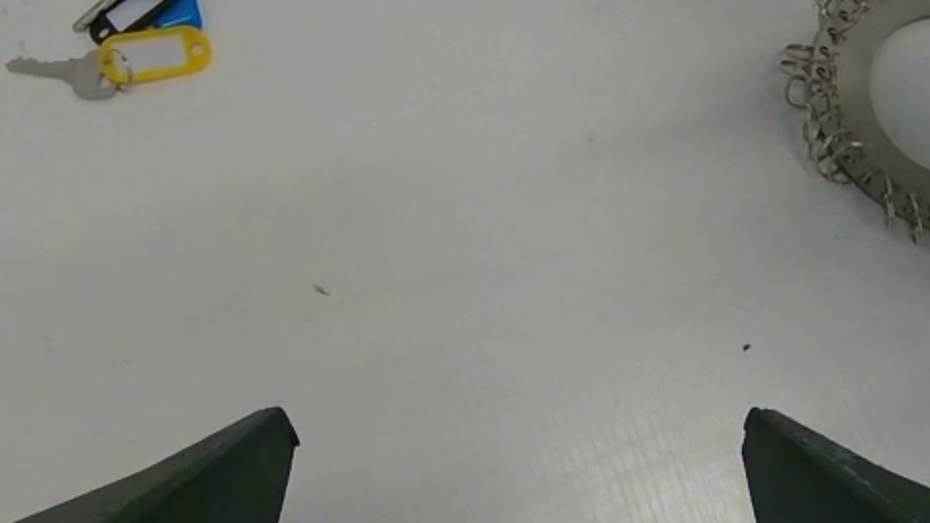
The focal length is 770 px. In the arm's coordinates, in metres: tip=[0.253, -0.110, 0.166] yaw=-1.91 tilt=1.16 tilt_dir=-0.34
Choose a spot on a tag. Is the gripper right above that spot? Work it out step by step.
Tag: pixel (155, 53)
Where the gripper would land: (515, 488)
Gap right in the image: about -0.162 m
Gap up in the image: about 0.190 m
Image right, in the arm's axes = (cos(yaw), sin(yaw)) = (cos(-1.91), sin(-1.91)) = (-0.333, -0.943)
Image up, in the arm's axes = (-sin(yaw), cos(yaw)) = (0.943, -0.333)
Move = gap right * image right + gap up * image up = -0.162 * (-0.333, -0.943) + 0.190 * (0.943, -0.333) = (0.233, 0.089) m
New position = tip + move = (0.253, -0.110) + (0.233, 0.089) = (0.486, -0.021) m
Distance to move = sqrt(0.233^2 + 0.089^2) = 0.249 m
Lined up (within 0.02 m)? 0.249 >= 0.02, so no
